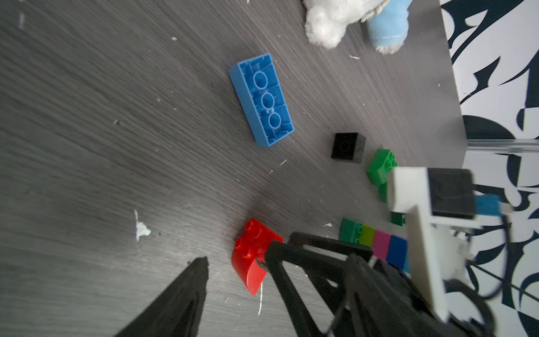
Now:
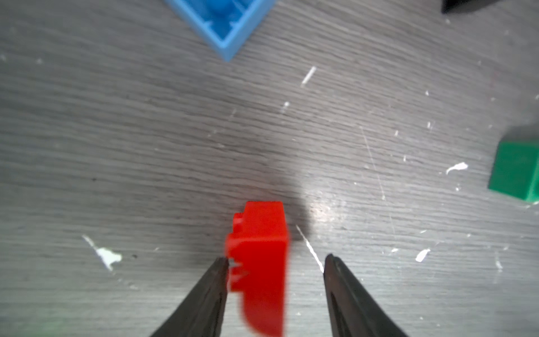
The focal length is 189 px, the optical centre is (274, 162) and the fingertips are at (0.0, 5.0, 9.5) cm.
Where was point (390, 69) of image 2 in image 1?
[311, 171]
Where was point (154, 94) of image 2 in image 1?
[219, 144]
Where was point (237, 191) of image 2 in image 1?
[236, 208]
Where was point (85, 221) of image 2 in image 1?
[142, 200]
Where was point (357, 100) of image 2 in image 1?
[298, 179]
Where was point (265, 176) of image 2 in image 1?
[252, 203]
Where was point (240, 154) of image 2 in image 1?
[244, 187]
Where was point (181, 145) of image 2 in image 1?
[219, 173]
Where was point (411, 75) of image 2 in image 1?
[318, 176]
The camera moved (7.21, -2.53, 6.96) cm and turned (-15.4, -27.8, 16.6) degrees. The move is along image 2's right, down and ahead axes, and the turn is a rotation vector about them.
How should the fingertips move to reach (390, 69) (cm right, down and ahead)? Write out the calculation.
Same point in image 1: (311, 171)
Lens distortion: small
With the camera's turn undone = (311, 171) rotated by (15.4, 27.8, -16.6) degrees = (422, 84)
Disparity in x = 422 - 390 = 32 px
Pixels from centre = 422 - 274 = 148 px
Depth = (focal length * move right - pixels from centre * move ahead) / disparity = (189 * 7.21 - 148 * 6.96) / 32 = (1362.69 - 1030.08) / 32 = 332.61 / 32 = 10.4 cm
Right of the camera ≈ 6.4 cm
Down from the camera ≈ -4.7 cm
From the fingertips = (right, down, depth) - fingertips = (6.4, -4.7, 10.4) - (0.0, 5.0, 9.5) = (6.4, -9.7, 0.9) cm
Between the fingers? no
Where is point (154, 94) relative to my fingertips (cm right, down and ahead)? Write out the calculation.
Same point in image 1: (219, 144)
Lens distortion: small
With the camera's turn undone = (219, 144) rotated by (15.4, 27.8, -16.6) degrees = (301, 95)
Disparity in x = 301 - 154 = 147 px
Pixels from centre = 301 - 274 = 27 px
Depth = (focal length * move right - pixels from centre * move ahead) / disparity = (189 * 7.21 - 27 * 6.96) / 147 = (1362.69 - 187.92) / 147 = 1174.77 / 147 = 8.0 cm
Right of the camera ≈ -5.1 cm
Down from the camera ≈ -2.7 cm
From the fingertips = (right, down, depth) - fingertips = (-5.1, -2.7, 8.0) - (0.0, 5.0, 9.5) = (-5.1, -7.7, -1.5) cm
Between the fingers? no
